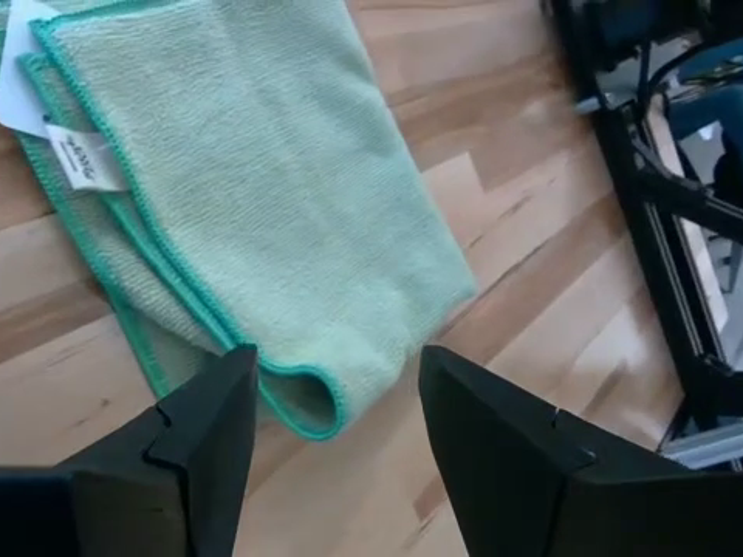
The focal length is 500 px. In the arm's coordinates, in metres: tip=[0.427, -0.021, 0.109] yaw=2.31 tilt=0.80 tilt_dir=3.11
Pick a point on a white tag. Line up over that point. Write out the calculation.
White tag: pixel (84, 153)
Spot straight below the gripper: (157, 375)
Gap right in the picture ~ -0.039 m
Gap up in the picture ~ 0.080 m
Picture right, in the arm's axes = (cos(yaw), sin(yaw)) = (cos(2.31), sin(2.31)) = (-0.674, 0.739)
Picture up, in the arm's axes = (-sin(yaw), cos(yaw)) = (-0.739, -0.674)
Move = gap right * picture right + gap up * picture up = -0.039 * (-0.674, 0.739) + 0.080 * (-0.739, -0.674) = (-0.033, -0.083) m
New position = tip + move = (0.427, -0.021) + (-0.033, -0.083) = (0.394, -0.104) m
Length of the move = sqrt((-0.033)**2 + (-0.083)**2) = 0.089 m
Lined up already (within 0.02 m)? 0.089 >= 0.02, so no
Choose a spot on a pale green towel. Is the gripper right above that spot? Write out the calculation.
Pale green towel: pixel (287, 232)
Spot straight below the gripper: (157, 375)
Gap right in the picture ~ 0.054 m
Gap up in the picture ~ 0.068 m
Picture right, in the arm's axes = (cos(yaw), sin(yaw)) = (cos(2.31), sin(2.31)) = (-0.674, 0.739)
Picture up, in the arm's axes = (-sin(yaw), cos(yaw)) = (-0.739, -0.674)
Move = gap right * picture right + gap up * picture up = 0.054 * (-0.674, 0.739) + 0.068 * (-0.739, -0.674) = (-0.087, -0.006) m
New position = tip + move = (0.427, -0.021) + (-0.087, -0.006) = (0.340, -0.027) m
Length of the move = sqrt((-0.087)**2 + (-0.006)**2) = 0.087 m
Lined up (within 0.02 m)? 0.087 >= 0.02, so no
